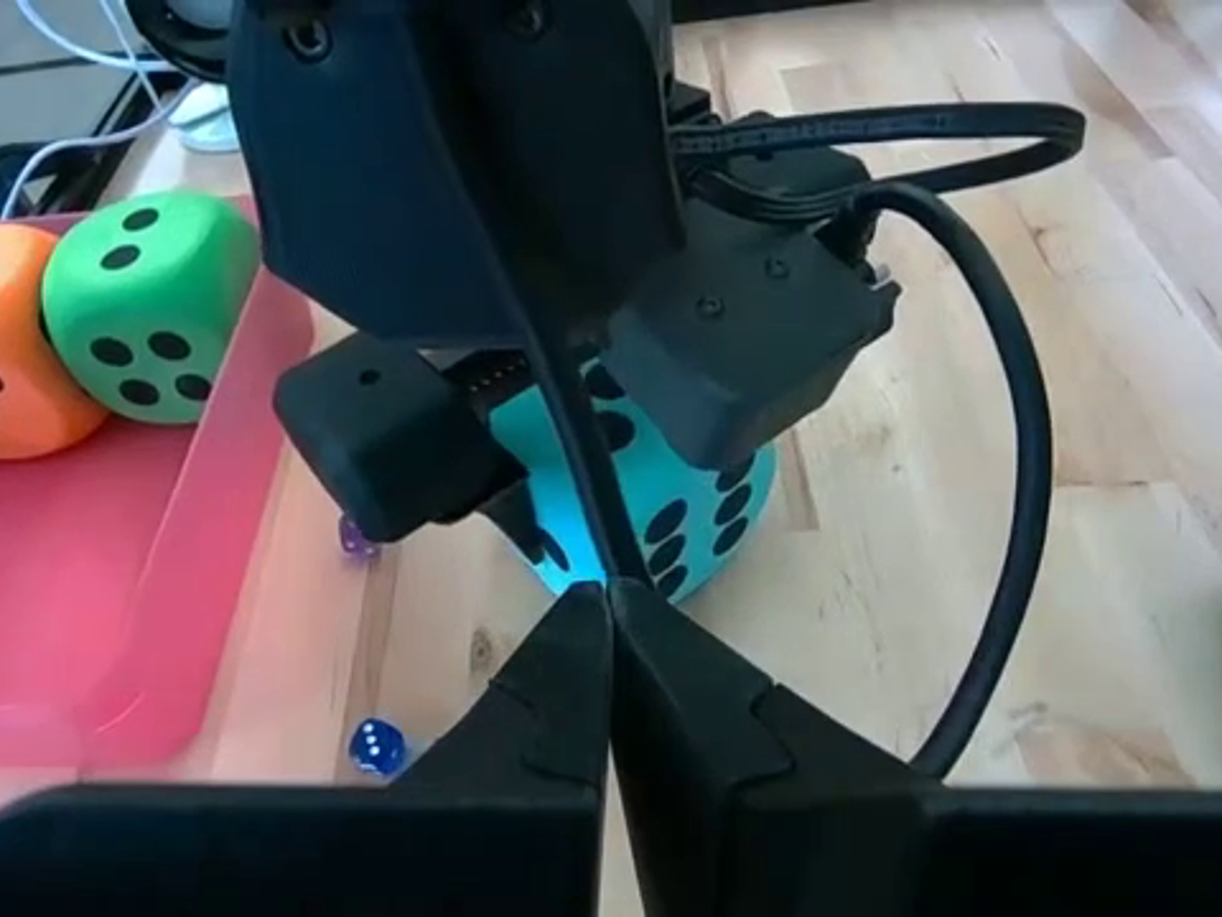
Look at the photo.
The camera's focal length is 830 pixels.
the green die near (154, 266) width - 3.2 inches
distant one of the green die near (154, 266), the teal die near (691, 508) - the green die
